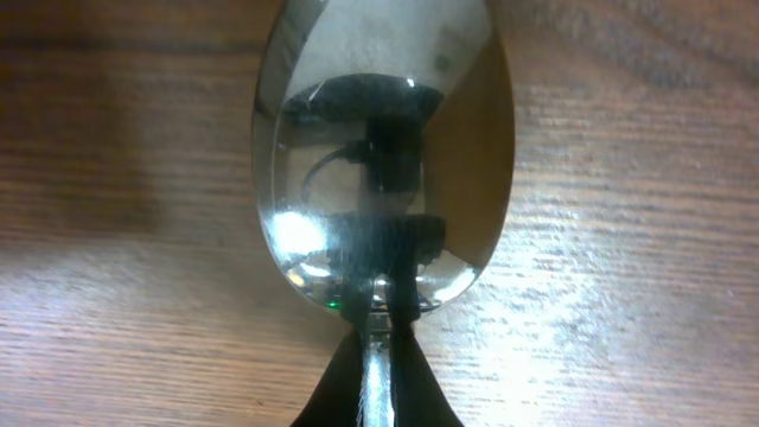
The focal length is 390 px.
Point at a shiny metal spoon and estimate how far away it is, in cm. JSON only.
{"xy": [383, 114], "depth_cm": 7.1}
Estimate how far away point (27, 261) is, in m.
0.091
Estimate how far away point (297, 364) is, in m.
0.101
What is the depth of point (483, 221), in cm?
7.9
